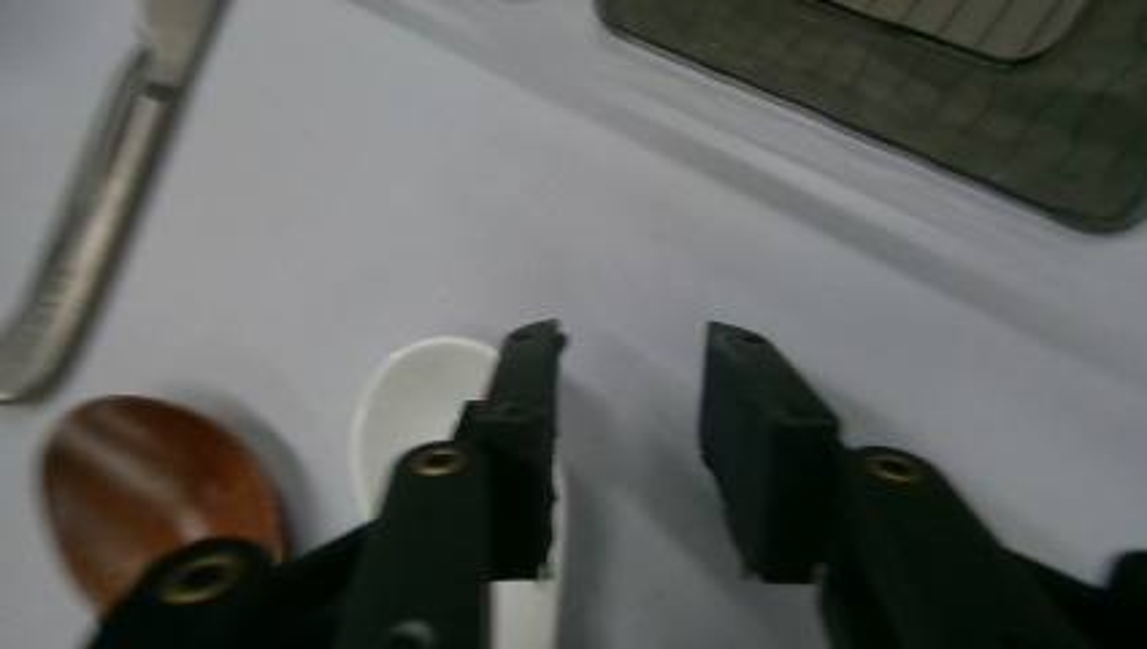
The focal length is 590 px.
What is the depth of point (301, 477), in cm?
13.5
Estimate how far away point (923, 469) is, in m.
0.066
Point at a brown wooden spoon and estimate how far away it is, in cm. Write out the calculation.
Pixel: (158, 485)
Edges: (53, 521), (252, 460)
Apparent size = sqrt((252 - 53)^2 + (521 - 460)^2) = 208 px
Real size: about 4.2 cm
Distance from the camera = focal length * real size / apparent size = 590 * 4.2 / 208 = 11.9 cm
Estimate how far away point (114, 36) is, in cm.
23.3
